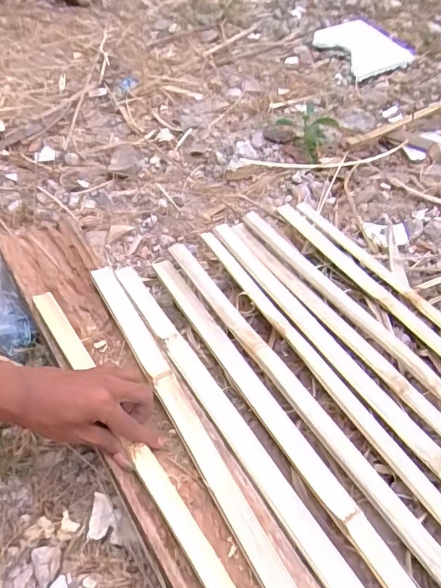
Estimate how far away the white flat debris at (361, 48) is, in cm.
125.4
